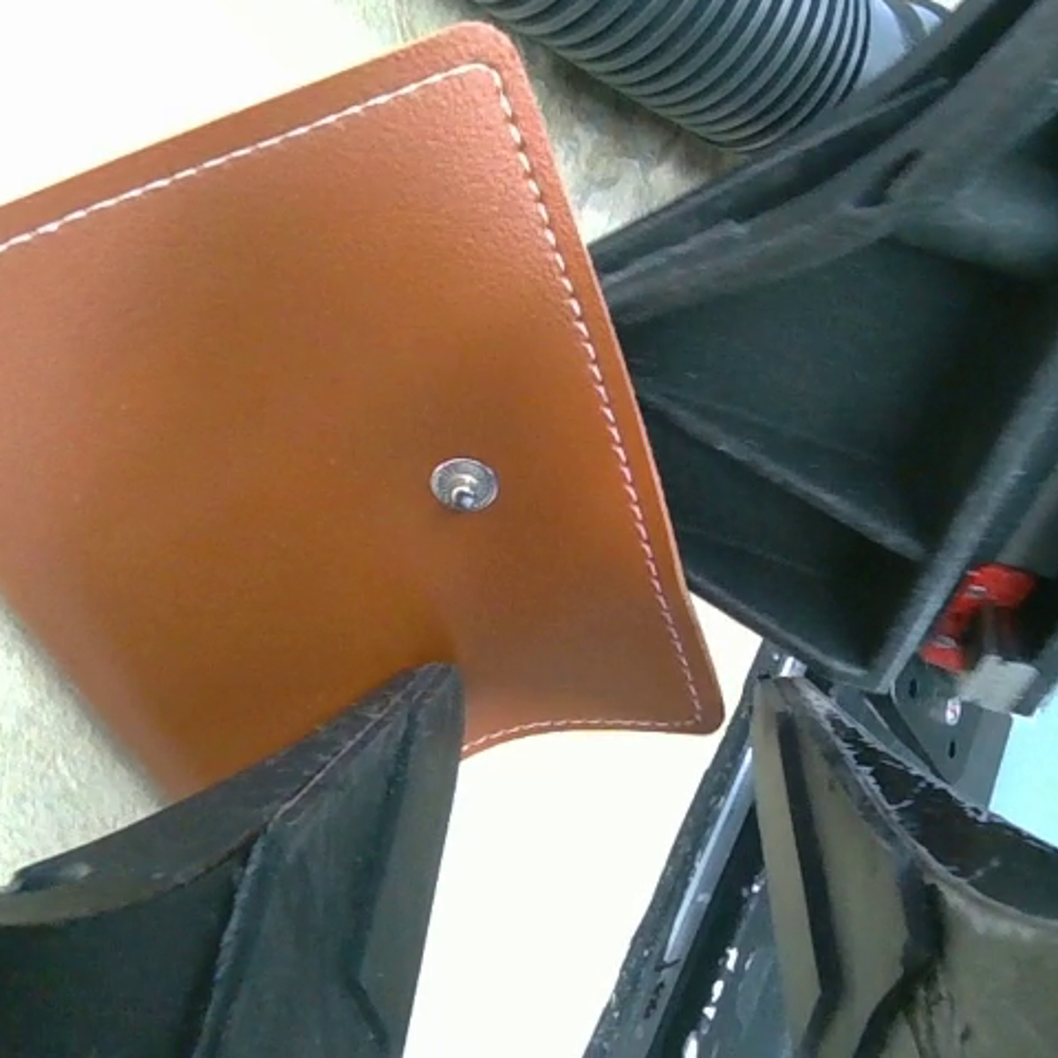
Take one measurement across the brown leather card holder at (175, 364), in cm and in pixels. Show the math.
Physical size ≈ 8.2 cm
Edges: (6, 603), (623, 363)
Size in pixels = √((623 - 6)² + (603 - 363)²) = 662 px
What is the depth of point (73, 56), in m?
0.124
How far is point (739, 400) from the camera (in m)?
0.124
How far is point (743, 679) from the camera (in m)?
0.250
